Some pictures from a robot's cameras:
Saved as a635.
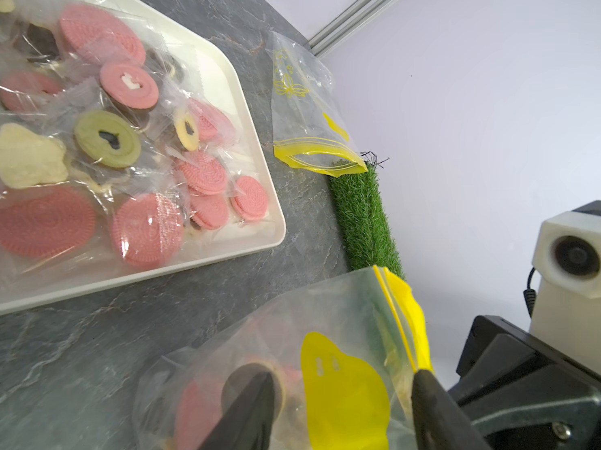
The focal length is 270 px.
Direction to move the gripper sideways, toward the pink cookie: left.
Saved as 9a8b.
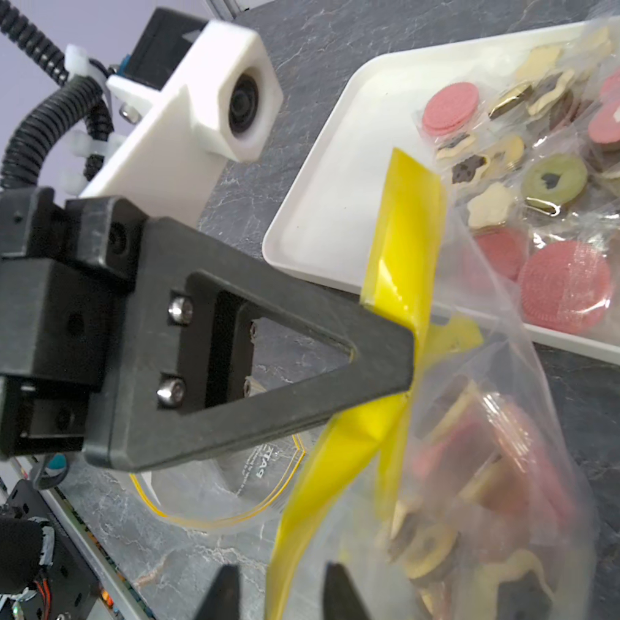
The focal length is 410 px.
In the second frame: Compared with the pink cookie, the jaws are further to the left in the image.
